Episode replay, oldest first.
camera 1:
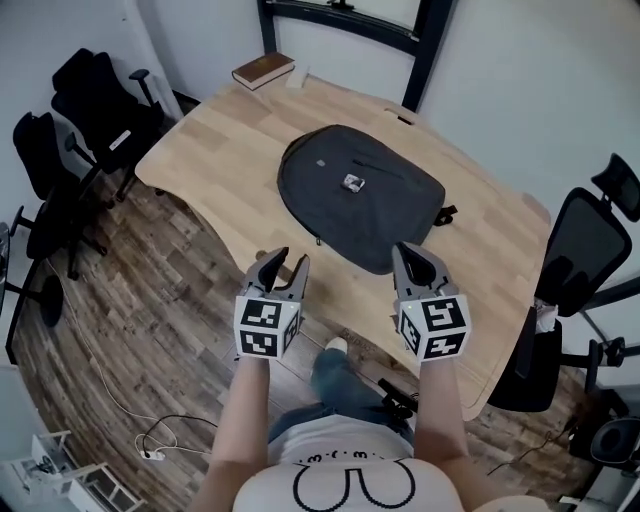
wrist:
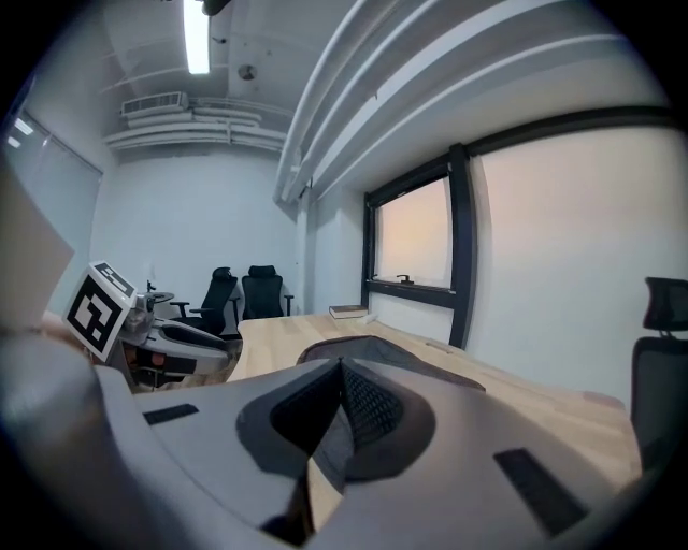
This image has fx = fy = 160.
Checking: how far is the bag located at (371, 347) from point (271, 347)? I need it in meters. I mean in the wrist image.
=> Approximately 0.365 metres
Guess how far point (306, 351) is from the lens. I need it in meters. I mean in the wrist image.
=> Approximately 0.436 metres
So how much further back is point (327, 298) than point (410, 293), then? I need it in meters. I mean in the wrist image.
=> Approximately 0.571 metres
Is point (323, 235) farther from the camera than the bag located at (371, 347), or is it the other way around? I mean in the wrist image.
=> Point (323, 235)
